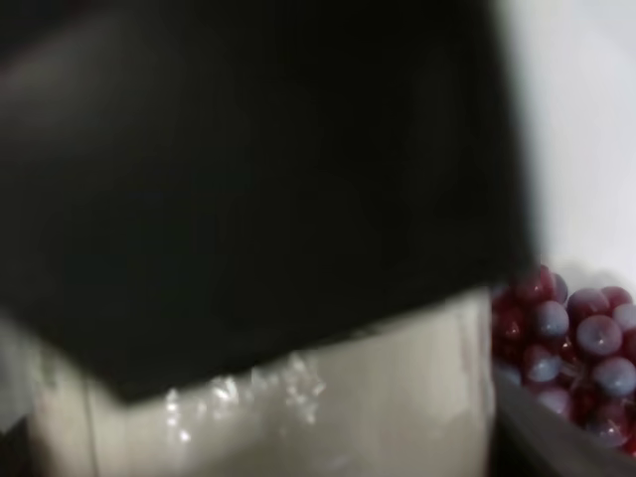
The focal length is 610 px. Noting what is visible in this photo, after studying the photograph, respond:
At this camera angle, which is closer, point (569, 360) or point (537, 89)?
point (569, 360)

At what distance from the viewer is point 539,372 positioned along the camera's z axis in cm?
28.1

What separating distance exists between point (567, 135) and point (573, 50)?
52mm

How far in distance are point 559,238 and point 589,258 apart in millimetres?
18

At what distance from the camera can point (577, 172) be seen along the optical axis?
0.34 metres

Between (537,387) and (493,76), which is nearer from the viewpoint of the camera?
(537,387)

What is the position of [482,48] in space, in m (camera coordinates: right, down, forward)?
(0.093, -0.118, 0.359)

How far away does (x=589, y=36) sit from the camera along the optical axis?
35.4cm

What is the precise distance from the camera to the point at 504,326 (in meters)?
0.29

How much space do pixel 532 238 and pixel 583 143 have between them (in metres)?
0.06

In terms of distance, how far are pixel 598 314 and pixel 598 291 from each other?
0.02m

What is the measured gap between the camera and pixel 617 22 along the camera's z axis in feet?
1.16

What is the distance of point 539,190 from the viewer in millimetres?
339

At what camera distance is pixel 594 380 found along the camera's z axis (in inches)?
10.81

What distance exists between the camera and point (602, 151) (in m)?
0.34

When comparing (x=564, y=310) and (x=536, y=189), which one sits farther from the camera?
(x=536, y=189)

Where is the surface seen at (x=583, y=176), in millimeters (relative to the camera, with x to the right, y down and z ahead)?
(143, -41, 337)

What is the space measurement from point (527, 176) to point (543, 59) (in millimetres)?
71

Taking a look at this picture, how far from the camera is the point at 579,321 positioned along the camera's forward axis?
286 mm

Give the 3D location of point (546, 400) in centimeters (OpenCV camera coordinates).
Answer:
(10.0, 6.7, 27.6)

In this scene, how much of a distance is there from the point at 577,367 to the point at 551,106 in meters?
0.15
